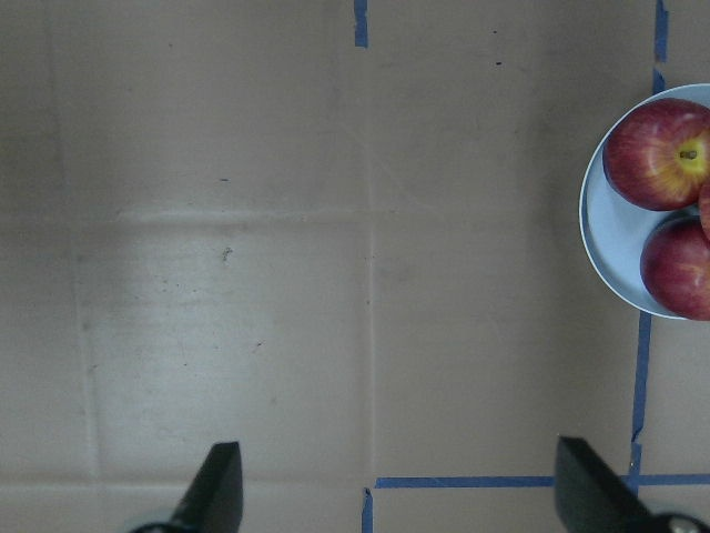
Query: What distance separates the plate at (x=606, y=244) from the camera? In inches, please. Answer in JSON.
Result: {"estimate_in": 16.6}
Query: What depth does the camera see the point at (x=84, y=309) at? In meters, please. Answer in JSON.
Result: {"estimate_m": 0.441}
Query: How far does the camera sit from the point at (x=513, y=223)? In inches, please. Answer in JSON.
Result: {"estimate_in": 16.8}
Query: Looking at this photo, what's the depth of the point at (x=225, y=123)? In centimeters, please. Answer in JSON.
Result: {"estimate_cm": 41.7}
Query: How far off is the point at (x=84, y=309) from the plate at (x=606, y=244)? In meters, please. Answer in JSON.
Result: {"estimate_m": 0.442}
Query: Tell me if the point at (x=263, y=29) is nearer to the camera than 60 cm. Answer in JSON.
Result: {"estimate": true}
